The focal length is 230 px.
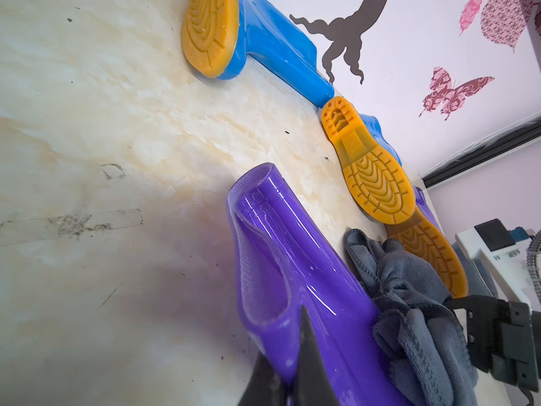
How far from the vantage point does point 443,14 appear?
1.609 feet

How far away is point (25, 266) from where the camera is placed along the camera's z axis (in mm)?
124

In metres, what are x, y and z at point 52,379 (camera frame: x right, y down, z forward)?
(-0.102, 0.077, 0.114)

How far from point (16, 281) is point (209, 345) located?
108mm

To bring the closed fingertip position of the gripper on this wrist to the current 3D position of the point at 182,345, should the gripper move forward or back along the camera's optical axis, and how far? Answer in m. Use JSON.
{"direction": "forward", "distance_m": 0.054}

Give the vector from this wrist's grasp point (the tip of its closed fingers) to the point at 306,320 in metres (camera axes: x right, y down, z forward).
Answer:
(0.008, -0.006, -0.010)

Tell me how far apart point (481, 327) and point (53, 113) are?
0.407m

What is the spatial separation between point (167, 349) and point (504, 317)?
0.981ft

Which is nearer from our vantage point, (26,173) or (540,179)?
(26,173)

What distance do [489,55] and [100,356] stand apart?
89.6 cm

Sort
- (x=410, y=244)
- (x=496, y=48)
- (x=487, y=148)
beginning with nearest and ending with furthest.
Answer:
(x=410, y=244)
(x=496, y=48)
(x=487, y=148)

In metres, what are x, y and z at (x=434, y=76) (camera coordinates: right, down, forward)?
(0.460, -0.330, 0.595)

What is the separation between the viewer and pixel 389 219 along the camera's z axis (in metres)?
0.360

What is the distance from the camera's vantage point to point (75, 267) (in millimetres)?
135

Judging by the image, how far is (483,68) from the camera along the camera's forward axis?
570 mm

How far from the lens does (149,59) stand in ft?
0.755

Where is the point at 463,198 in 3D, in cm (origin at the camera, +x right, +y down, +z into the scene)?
(67.6, -1.5, 75.1)

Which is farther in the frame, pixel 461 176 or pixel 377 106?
pixel 461 176

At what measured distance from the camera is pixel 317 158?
36.7 centimetres

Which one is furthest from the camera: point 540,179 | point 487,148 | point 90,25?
point 487,148

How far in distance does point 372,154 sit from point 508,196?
0.634m

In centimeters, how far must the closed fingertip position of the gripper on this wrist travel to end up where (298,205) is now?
9.1

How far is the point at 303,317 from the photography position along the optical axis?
0.087 meters

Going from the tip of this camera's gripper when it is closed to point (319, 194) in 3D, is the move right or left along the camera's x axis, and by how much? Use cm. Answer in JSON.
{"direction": "right", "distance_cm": 6.6}

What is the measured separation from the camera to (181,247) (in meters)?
0.175

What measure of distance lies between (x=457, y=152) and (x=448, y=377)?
33.95 inches

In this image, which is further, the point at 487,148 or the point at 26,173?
the point at 487,148
